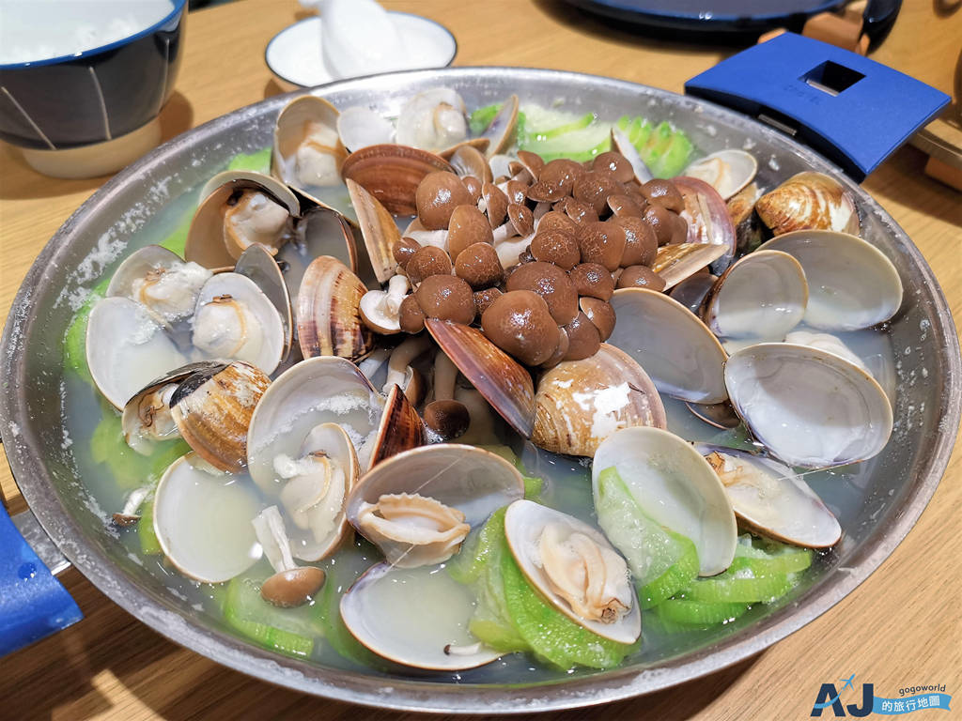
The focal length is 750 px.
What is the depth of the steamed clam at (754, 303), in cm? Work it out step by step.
Edges: (700, 309), (806, 309)
Physical size ≈ 3.8 cm
Apparent size = 806 − 700 = 106 px
Distance = focal length × physical size / apparent size = 750 × 3.8 / 106 = 26.9 cm
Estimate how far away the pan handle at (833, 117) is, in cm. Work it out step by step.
Edges: (686, 83), (948, 102)
Physical size ≈ 11.2 cm
Apparent size = √((948 − 686)² + (102 − 83)²) = 263 px
Distance = focal length × physical size / apparent size = 750 × 11.2 / 263 = 31.9 cm
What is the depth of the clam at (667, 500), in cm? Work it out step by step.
Edges: (593, 456), (738, 531)
Physical size ≈ 4.6 cm
Apparent size = √((738 − 593)² + (531 − 456)²) = 163 px
Distance = focal length × physical size / apparent size = 750 × 4.6 / 163 = 21.2 cm
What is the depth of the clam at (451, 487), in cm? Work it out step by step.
Edges: (388, 562), (510, 462)
Physical size ≈ 4.0 cm
Apparent size = √((510 − 388)² + (562 − 462)²) = 158 px
Distance = focal length × physical size / apparent size = 750 × 4.0 / 158 = 19.0 cm
